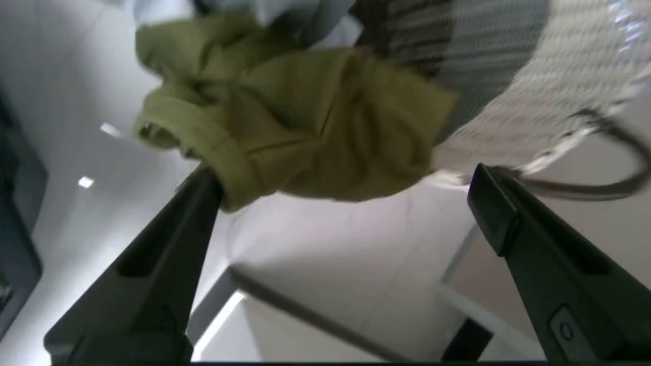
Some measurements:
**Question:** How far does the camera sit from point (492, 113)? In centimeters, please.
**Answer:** About 40.7 centimeters

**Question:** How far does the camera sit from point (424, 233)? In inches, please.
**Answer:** About 33.8 inches

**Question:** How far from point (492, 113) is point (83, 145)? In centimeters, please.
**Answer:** About 60.4 centimeters

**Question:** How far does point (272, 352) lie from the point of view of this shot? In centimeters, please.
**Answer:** About 61.0 centimeters

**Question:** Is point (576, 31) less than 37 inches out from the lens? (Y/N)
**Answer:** Y

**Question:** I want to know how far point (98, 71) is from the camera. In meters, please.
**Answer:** About 0.501 meters

